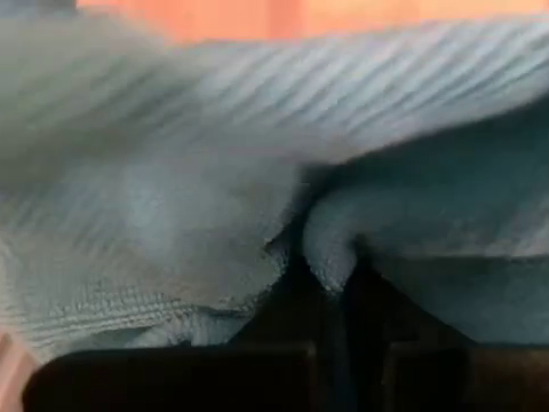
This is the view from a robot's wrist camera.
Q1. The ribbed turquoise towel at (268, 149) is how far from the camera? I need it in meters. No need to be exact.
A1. About 0.07 m from the camera.

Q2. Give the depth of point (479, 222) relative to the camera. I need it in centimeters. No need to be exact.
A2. I'd say 8 cm.

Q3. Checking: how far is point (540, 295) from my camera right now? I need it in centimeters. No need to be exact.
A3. That's 9 cm.

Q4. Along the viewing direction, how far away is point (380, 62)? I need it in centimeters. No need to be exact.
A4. Point (380, 62) sits about 7 cm away.

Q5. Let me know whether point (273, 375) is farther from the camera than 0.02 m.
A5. Yes

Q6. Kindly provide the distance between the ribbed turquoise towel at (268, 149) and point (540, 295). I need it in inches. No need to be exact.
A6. About 3 in apart.

